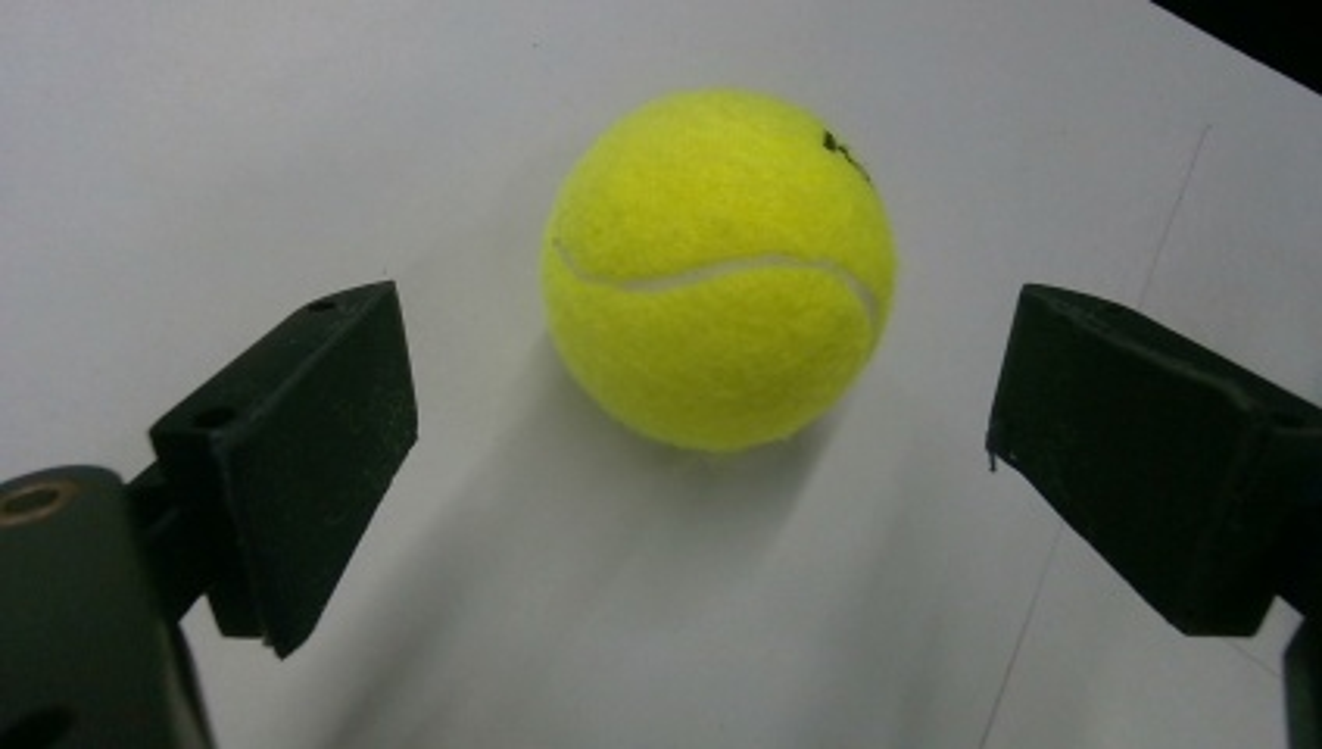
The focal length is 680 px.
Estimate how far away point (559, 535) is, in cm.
13.6
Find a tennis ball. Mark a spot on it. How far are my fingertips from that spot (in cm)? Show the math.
Where the fingertips would meet: at (690, 345), depth ≈ 10.8 cm
Tennis ball: at (718, 254), depth ≈ 10.1 cm
Forward = object depth − fingertip depth = 10.1 − 10.8 = -0.7 cm
Right of the fingertips ≈ 0.4 cm
Down from the fingertips ≈ -1.3 cm
Straight-line distance = √(forward² + right² + down²) = √((-0.7)² + 0.4² + (-1.3)²) = 1.5 cm
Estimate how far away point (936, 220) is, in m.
0.200
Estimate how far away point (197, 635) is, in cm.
11.6
